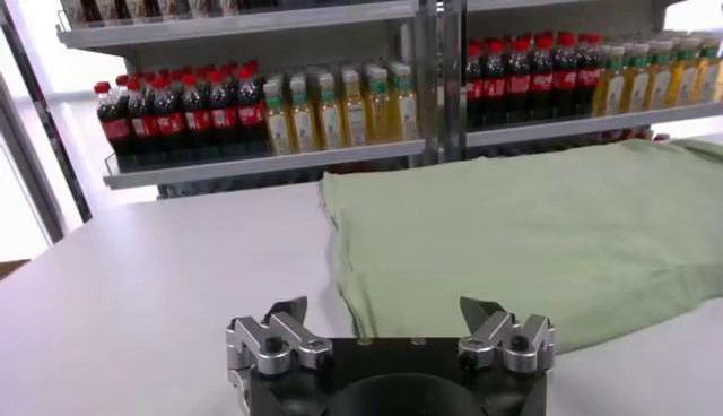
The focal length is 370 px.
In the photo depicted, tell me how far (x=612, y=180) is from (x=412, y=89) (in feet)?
2.119

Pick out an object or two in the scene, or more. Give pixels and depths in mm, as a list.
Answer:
- shirt (531,226): 397 mm

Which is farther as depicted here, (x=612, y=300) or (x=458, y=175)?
(x=458, y=175)

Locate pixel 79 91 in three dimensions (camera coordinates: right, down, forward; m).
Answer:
(-1.178, -0.512, 1.541)

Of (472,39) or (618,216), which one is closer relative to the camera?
(618,216)

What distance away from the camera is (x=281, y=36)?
1.251 m

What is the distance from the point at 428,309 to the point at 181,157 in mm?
946

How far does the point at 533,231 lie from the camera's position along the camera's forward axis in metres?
0.386

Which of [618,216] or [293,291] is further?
[618,216]

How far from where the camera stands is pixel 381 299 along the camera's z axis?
299mm

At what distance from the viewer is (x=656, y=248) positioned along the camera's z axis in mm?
337

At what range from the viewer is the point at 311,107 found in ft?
3.366

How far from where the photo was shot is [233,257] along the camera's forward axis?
0.394 metres

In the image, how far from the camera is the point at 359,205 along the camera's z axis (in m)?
0.485

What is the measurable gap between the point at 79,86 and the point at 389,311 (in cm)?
183.0

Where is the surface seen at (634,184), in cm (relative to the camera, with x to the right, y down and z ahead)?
(34.9, -3.7, 47.3)

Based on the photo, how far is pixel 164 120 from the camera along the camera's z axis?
0.974 metres
